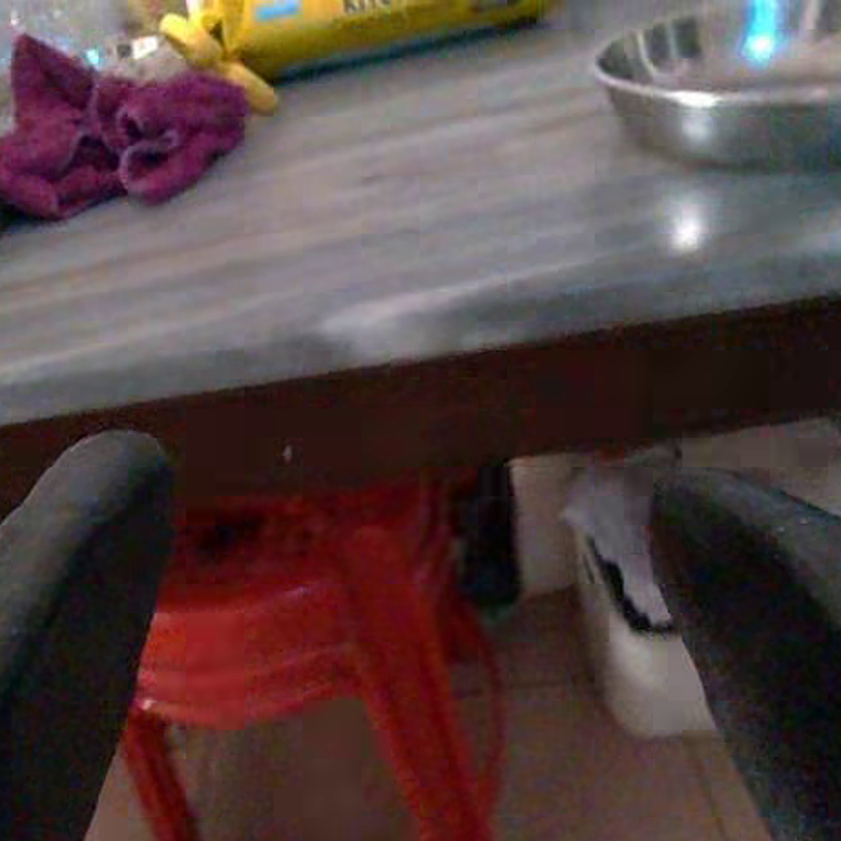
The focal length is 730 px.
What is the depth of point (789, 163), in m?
0.222
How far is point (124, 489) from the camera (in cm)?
8.2
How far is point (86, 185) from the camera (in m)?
0.333
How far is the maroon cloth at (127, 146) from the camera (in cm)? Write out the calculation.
Actual size ≈ 9.7 cm
Edges: (17, 123), (208, 163)
Size in pixels = √((208 − 17)² + (163 − 123)²) = 195 px
Distance from the camera = focal length × actual size / size in pixels = 730 × 9.7 / 195 = 36.3 cm
